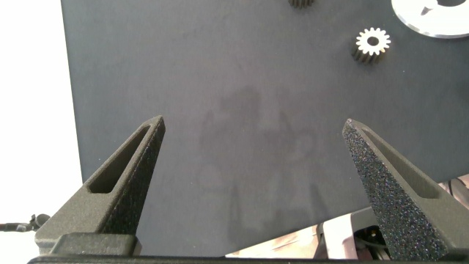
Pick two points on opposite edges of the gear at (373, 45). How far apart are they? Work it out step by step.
True size ≈ 3.7 cm
Edges: (357, 41), (386, 49)
Size in the image = √((386 − 357)² + (49 − 41)²) = 30 px
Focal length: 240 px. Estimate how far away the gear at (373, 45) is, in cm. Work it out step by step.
Distance from the camera = focal length × true size / size in the image = 240 × 3.7 / 30 = 29.6 cm
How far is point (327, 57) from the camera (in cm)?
34.4
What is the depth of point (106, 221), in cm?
6.8
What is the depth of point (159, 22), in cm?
41.6
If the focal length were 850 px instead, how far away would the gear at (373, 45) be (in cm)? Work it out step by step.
Distance from the camera = focal length × true size / size in the image = 850 × 3.7 / 30 = 104.8 cm
